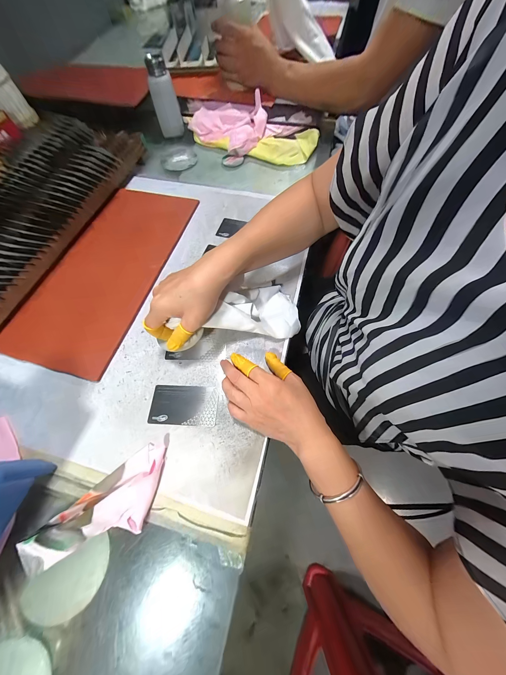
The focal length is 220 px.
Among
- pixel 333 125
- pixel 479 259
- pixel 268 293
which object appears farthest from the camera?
pixel 333 125

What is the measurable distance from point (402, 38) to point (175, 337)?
0.69 meters

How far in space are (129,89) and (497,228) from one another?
1.09 metres

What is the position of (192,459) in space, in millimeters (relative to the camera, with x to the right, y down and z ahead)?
(-73, 147, 270)

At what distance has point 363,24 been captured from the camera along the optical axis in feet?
2.94

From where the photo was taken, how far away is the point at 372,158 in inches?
8.36

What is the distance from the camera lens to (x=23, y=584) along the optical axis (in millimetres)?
241

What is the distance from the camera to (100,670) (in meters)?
0.22

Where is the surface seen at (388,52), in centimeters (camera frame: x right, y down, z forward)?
(26.3, -55.1, 43.2)

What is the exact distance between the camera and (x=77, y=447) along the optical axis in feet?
0.92

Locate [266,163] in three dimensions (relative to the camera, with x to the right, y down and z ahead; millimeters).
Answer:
(31, -397, 510)

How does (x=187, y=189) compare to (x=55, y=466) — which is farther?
(x=187, y=189)

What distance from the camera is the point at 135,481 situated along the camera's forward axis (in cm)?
24.9

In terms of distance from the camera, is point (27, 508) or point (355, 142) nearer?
point (355, 142)

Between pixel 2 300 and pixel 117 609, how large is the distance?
0.43 m

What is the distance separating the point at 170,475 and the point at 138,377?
0.13 metres

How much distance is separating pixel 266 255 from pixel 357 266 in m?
0.12

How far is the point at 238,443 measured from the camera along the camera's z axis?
27.4cm

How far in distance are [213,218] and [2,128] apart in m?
0.65

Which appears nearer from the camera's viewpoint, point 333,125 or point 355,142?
point 355,142

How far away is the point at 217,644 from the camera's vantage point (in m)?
0.22

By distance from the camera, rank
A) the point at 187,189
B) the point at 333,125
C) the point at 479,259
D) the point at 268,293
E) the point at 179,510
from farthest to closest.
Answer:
the point at 333,125 → the point at 187,189 → the point at 268,293 → the point at 179,510 → the point at 479,259

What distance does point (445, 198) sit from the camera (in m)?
0.15
